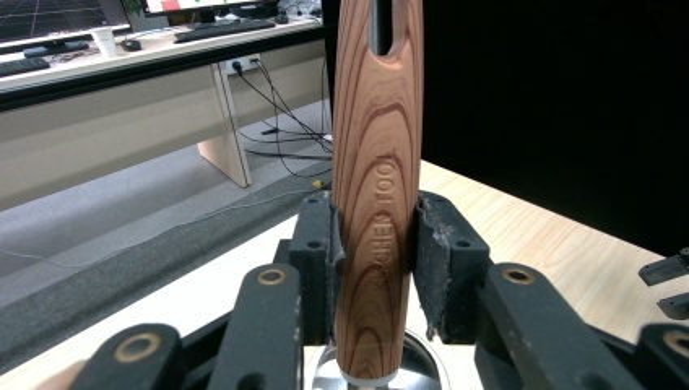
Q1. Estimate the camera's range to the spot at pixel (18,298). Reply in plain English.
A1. In camera coordinates, the spot at pixel (18,298) has a depth of 4.4 ft.

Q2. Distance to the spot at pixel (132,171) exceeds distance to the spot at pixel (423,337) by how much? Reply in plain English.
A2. The front-to-back separation from the spot at pixel (423,337) back to the spot at pixel (132,171) is 5.6 ft.

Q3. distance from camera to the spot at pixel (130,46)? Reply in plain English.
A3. From where the picture was taken, the spot at pixel (130,46) is about 4.6 ft away.

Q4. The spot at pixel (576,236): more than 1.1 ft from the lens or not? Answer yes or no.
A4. Yes

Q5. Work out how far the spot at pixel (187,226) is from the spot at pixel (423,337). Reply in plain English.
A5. The spot at pixel (423,337) lies at a distance from the spot at pixel (187,226) of about 4.9 ft.

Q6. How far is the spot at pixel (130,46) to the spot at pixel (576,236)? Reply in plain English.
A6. The Euclidean distance from the spot at pixel (130,46) to the spot at pixel (576,236) measures 5.4 ft.

